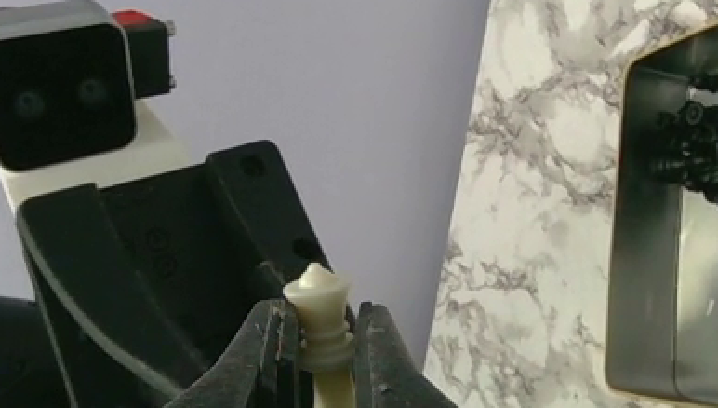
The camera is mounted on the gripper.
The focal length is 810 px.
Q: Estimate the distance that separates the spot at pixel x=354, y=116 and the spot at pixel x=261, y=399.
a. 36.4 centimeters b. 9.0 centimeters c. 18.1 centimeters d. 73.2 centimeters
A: d.
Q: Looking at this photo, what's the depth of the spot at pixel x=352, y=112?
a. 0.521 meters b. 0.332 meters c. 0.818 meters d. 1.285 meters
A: c.
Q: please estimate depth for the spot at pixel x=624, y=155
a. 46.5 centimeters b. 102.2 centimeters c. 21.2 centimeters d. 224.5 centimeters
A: a.
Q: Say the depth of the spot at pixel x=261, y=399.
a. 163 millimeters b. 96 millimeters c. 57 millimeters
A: b.
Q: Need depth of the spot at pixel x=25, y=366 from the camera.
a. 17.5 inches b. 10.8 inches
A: b.
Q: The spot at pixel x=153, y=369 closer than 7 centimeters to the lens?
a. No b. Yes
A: a.
